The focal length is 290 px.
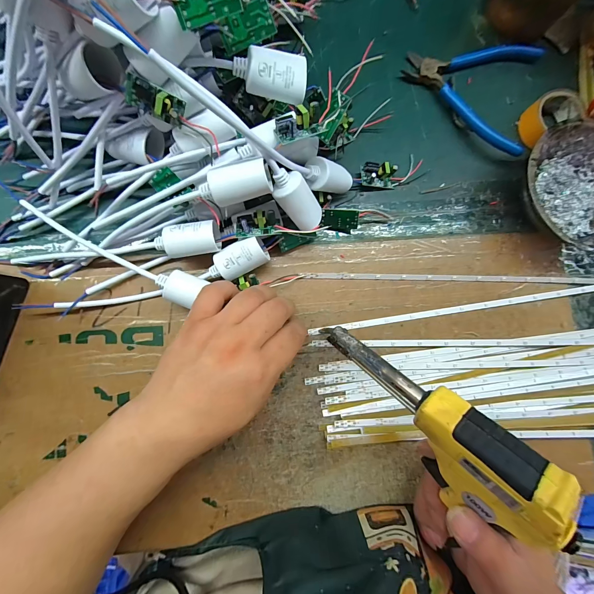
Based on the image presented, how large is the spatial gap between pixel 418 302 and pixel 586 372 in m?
0.170

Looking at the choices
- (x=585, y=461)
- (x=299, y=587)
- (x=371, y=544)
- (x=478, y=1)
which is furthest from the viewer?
(x=478, y=1)

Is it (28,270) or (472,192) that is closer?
(28,270)

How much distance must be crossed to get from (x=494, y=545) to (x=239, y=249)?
0.863 ft

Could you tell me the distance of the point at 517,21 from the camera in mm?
312

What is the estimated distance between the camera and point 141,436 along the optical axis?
185mm

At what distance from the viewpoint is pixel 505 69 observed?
321mm

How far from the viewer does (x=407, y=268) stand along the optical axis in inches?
11.26

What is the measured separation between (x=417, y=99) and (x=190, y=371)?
1.134ft

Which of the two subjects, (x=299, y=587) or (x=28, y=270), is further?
(x=28, y=270)

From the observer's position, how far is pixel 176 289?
0.794 ft

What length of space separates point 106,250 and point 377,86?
0.312 m

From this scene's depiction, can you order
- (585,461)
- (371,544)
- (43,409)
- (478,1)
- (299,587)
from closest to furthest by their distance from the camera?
(299,587) < (371,544) < (43,409) < (585,461) < (478,1)

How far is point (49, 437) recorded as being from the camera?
0.253m

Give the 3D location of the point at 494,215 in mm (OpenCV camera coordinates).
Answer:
(205, -85, 302)

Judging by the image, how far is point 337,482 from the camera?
0.873ft

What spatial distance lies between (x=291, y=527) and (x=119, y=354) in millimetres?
208

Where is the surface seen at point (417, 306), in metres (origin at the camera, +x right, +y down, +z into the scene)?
(0.118, 0.010, 0.284)

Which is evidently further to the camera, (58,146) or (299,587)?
(58,146)

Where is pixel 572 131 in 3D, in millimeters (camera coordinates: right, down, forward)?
(263, -158, 278)

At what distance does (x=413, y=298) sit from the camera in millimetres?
284

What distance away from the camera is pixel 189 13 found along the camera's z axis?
0.173 m
